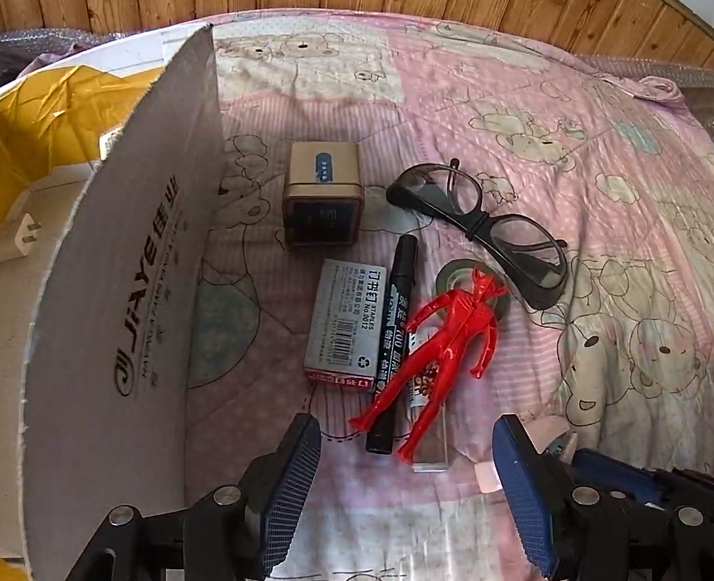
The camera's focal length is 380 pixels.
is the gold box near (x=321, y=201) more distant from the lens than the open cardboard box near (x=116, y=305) Yes.
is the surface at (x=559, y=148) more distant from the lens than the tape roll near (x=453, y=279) Yes.
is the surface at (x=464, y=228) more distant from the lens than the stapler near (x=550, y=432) Yes.
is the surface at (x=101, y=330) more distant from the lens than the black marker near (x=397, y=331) No.
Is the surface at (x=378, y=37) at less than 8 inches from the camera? No.
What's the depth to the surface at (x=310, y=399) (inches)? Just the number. 8
